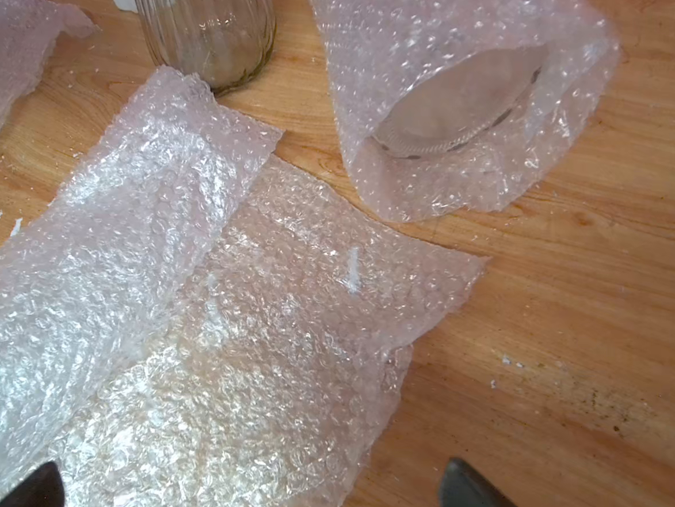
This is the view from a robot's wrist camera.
The camera sees the spot at pixel x=425, y=179 at a depth of 271 mm.
Of the spot at pixel x=526, y=37 and the spot at pixel x=318, y=78, the one farther from the camera is the spot at pixel x=318, y=78.
The spot at pixel x=674, y=115 appears at a camera distance of 298 mm.
Of the spot at pixel x=332, y=246 and the spot at pixel x=663, y=25, the one sitting further away is the spot at pixel x=663, y=25.
A straight line from the spot at pixel x=332, y=246 to the spot at pixel x=674, y=115 would be 229 mm long.
